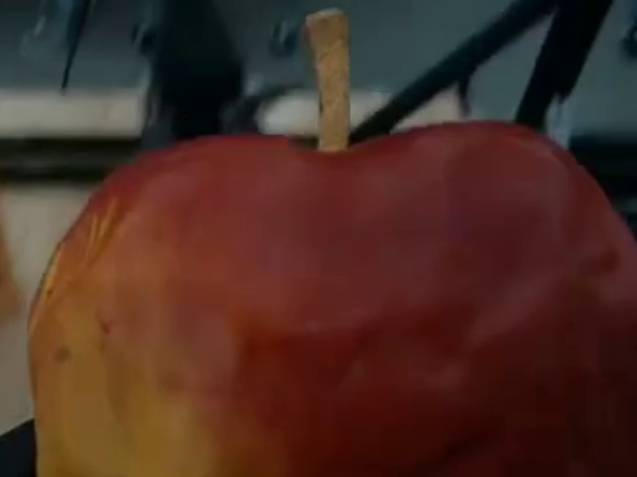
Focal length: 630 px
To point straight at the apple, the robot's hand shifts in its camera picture up.
